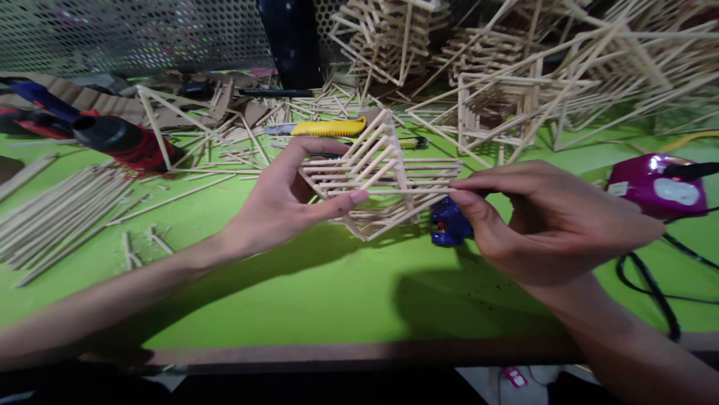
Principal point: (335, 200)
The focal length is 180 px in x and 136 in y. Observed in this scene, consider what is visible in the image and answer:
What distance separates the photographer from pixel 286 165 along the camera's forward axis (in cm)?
12.6

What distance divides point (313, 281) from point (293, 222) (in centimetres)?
14.3

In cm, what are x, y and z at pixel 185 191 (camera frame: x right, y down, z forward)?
(-23.0, -1.9, 27.0)

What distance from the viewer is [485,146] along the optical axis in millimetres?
275

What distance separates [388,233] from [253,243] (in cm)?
16.3

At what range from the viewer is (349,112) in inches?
12.26

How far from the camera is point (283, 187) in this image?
12.5 cm

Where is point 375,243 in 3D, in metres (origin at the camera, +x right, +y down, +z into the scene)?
(0.051, 0.072, 0.222)

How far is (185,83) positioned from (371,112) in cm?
36.3

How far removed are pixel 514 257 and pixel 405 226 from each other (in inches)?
4.76

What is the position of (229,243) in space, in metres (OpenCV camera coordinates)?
(-0.073, 0.039, 0.121)

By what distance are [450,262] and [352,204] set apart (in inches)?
7.11

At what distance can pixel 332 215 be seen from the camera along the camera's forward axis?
0.382ft

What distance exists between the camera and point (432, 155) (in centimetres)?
27.4

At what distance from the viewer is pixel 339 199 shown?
11.7cm

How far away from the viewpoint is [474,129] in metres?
0.27

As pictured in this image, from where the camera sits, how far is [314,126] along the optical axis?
28.8 cm
